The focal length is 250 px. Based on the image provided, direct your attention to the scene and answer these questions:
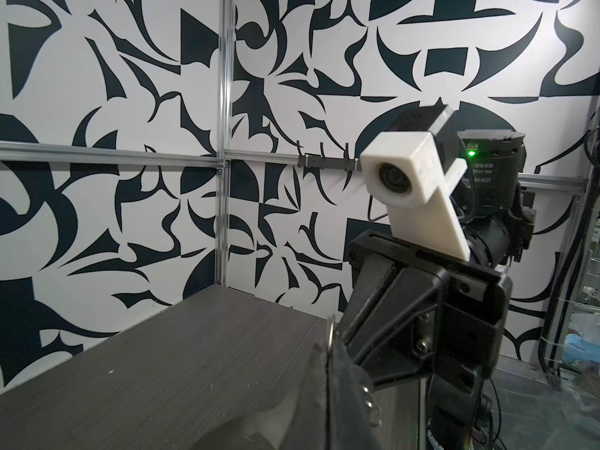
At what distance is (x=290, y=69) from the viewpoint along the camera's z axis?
0.781 m

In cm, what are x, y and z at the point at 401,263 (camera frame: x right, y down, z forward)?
(6.3, 2.2, 15.1)

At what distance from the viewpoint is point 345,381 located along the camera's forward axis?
0.242 ft

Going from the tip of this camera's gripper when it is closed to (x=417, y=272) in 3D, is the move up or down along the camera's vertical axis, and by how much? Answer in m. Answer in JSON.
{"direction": "up", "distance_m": 0.022}

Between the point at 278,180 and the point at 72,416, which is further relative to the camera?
the point at 278,180

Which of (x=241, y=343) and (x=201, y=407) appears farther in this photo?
(x=241, y=343)

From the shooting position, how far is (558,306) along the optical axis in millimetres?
536

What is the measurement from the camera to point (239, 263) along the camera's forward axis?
3.248ft

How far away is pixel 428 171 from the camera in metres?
0.111

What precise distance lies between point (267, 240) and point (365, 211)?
0.367m

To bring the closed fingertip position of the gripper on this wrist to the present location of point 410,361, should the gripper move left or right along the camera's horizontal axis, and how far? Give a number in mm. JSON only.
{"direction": "right", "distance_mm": 57}

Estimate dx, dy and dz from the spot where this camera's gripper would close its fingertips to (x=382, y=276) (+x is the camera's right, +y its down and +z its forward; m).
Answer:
(0.041, -0.019, 0.052)

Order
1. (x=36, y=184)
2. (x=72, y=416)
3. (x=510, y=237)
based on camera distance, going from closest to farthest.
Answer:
(x=510, y=237) → (x=72, y=416) → (x=36, y=184)

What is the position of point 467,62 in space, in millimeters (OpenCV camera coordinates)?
(417, -378, 569)

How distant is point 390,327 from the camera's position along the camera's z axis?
12.6 cm

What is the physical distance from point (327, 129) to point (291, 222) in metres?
0.305

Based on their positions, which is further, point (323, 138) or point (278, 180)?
point (278, 180)

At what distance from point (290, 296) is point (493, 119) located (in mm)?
777

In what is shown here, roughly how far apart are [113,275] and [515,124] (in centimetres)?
105.3

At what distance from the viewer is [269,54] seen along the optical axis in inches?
31.78

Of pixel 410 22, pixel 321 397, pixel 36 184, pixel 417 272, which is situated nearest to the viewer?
pixel 321 397

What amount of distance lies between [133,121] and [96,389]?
55.2cm

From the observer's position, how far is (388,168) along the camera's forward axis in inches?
4.78

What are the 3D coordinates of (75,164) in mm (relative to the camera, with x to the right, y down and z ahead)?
(-475, -123, 588)

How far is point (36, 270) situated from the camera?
56.8 cm

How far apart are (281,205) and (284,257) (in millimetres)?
170

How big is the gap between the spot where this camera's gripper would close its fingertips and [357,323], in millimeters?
44
